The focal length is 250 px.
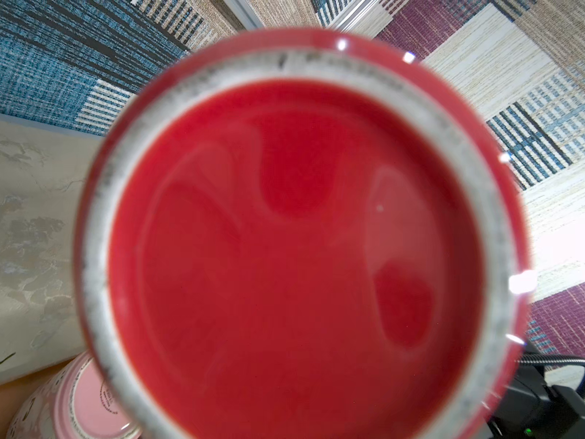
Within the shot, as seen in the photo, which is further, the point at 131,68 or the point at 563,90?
the point at 563,90

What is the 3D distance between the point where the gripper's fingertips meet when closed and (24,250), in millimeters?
397

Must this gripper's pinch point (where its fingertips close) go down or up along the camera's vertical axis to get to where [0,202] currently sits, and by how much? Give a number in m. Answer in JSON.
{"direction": "up", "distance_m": 0.069}

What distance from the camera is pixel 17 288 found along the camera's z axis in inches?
10.67

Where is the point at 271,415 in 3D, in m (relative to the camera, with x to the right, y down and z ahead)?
(-0.006, 0.050, 0.068)

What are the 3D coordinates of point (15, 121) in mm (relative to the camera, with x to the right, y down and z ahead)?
(-462, -153, 365)

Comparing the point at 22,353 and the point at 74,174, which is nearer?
the point at 22,353

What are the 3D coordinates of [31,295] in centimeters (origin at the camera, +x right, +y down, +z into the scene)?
(-32.3, 8.8, 27.9)

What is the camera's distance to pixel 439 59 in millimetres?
614

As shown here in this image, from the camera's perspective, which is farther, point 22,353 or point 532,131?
point 532,131

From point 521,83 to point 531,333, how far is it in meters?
0.508

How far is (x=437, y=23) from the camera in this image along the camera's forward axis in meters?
0.610

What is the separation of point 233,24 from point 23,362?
2.032 ft

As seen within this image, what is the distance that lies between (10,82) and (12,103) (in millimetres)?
38

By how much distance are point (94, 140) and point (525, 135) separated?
0.920m

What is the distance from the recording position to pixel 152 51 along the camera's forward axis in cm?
45.0

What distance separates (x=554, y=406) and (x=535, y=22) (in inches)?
26.27

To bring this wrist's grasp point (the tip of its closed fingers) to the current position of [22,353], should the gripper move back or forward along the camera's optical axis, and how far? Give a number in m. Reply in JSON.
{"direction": "forward", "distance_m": 0.155}

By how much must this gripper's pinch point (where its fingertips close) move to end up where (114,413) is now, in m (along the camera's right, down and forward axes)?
(-0.145, 0.109, 0.109)

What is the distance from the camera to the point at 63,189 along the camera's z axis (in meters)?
0.374

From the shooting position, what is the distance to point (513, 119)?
1.878 feet

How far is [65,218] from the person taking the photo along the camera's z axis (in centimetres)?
35.4

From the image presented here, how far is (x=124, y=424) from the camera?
0.206 meters

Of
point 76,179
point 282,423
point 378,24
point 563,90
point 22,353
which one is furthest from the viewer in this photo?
point 378,24

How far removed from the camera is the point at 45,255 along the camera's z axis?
31.0 centimetres

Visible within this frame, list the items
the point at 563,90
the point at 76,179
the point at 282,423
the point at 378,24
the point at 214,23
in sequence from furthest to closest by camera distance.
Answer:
1. the point at 378,24
2. the point at 563,90
3. the point at 214,23
4. the point at 76,179
5. the point at 282,423

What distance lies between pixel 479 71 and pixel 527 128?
155 millimetres
